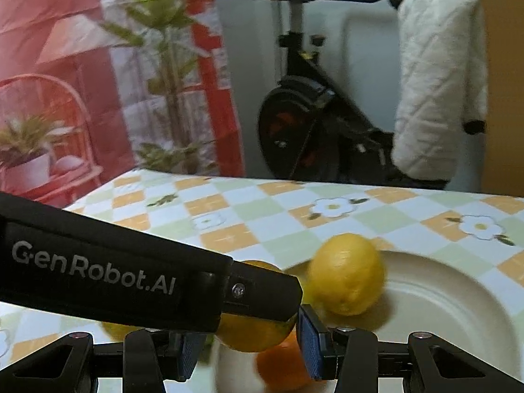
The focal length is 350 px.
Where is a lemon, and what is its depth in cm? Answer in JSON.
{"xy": [346, 270], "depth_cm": 22.3}
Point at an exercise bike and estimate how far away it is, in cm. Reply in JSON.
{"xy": [314, 133], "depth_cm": 122.6}
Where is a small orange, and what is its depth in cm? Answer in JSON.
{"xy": [281, 367], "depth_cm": 18.6}
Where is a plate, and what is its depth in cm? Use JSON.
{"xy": [426, 293], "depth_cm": 23.7}
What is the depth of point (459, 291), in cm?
21.8
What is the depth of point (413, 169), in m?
0.737
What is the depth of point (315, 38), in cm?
104.7
